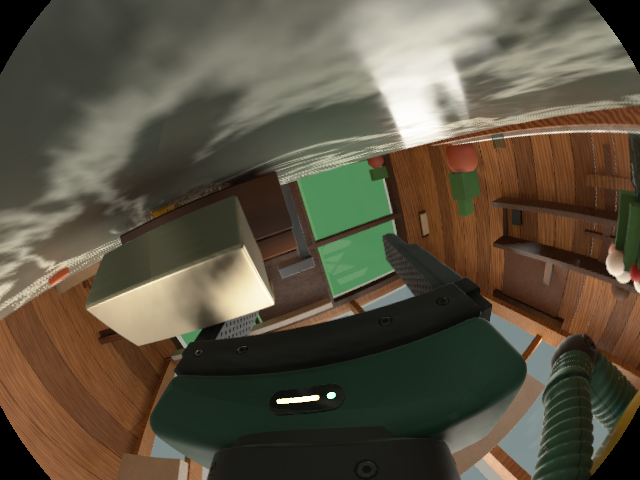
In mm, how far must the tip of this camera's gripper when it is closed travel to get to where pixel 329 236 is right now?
3428

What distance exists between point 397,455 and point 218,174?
16.2cm

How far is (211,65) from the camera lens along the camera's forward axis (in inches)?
1.00

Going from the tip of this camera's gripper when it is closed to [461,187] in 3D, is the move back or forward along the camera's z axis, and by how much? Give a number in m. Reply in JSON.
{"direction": "forward", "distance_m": 1.599}

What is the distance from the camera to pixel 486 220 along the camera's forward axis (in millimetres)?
2551

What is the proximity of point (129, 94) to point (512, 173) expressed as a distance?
3.169 metres

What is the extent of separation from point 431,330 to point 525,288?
3.525 metres

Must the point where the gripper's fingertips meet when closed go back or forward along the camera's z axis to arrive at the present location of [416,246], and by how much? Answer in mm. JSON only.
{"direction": "back", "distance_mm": 50}

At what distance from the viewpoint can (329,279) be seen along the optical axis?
4097 millimetres

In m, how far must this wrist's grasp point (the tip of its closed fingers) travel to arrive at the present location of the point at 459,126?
0.222

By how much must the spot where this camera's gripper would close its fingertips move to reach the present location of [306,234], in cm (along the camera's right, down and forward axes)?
(-21.6, -10.9, 325.5)

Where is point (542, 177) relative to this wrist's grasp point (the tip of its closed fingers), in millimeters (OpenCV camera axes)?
(2536, -735, 1276)

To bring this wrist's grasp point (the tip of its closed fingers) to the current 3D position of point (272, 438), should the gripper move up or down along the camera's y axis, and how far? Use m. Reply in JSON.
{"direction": "down", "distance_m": 0.017}

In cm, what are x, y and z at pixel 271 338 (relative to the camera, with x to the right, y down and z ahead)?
(-1.7, 3.5, 7.1)

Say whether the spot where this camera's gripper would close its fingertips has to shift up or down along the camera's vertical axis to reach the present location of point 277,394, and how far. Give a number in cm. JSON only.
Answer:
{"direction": "down", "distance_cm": 1.7}

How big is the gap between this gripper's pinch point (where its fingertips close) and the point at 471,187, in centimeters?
228.5

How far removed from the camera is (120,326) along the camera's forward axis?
7.6cm

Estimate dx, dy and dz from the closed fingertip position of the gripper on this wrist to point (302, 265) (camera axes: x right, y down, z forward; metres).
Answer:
(-0.050, 0.049, 0.411)

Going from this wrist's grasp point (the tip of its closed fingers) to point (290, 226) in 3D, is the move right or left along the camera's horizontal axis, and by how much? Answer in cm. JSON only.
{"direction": "left", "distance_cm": 2.6}

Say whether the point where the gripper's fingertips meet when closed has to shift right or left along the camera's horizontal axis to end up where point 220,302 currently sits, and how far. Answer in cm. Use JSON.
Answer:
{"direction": "left", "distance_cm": 4.9}
